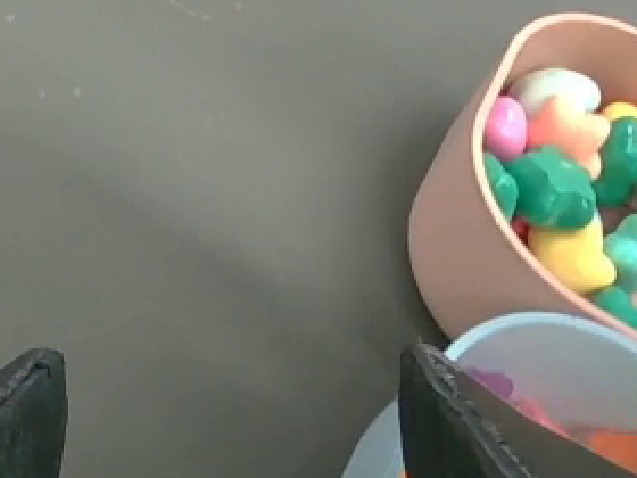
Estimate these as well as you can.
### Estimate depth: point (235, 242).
21.7cm

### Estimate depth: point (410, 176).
25.1cm

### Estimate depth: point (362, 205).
23.8cm

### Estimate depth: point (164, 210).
21.4cm

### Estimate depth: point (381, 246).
23.3cm

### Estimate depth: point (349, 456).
19.7cm

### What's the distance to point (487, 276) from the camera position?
19.9cm

